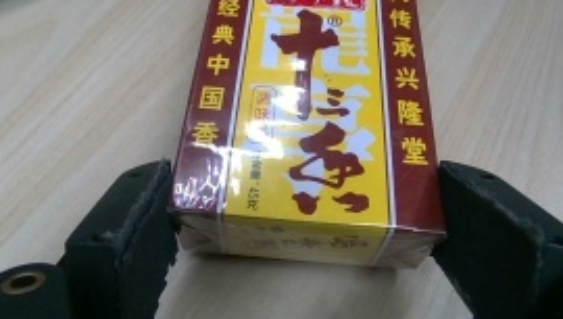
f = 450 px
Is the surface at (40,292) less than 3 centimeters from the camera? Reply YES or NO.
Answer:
NO
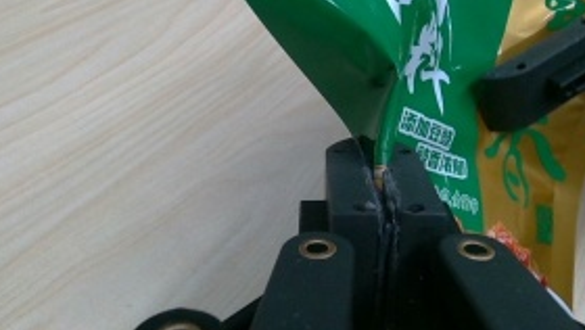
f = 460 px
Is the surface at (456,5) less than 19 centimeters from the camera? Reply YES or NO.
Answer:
YES
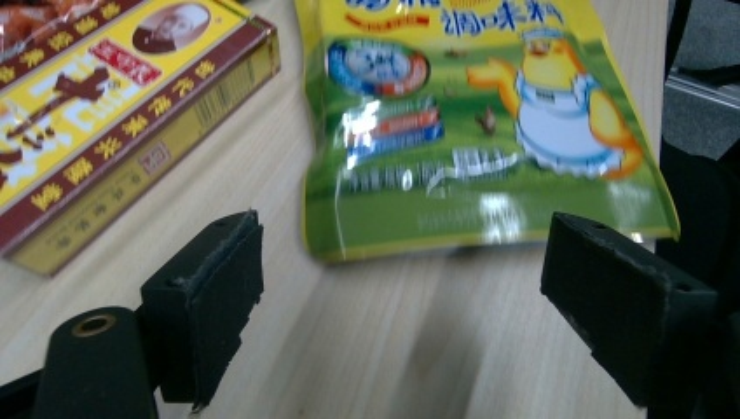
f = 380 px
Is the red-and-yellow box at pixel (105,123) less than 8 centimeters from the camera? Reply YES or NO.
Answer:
NO
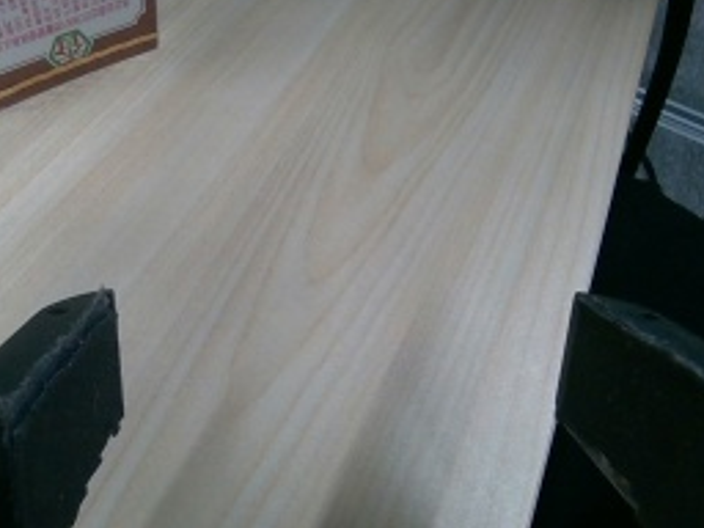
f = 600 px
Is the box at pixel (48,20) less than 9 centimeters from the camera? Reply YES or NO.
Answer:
NO
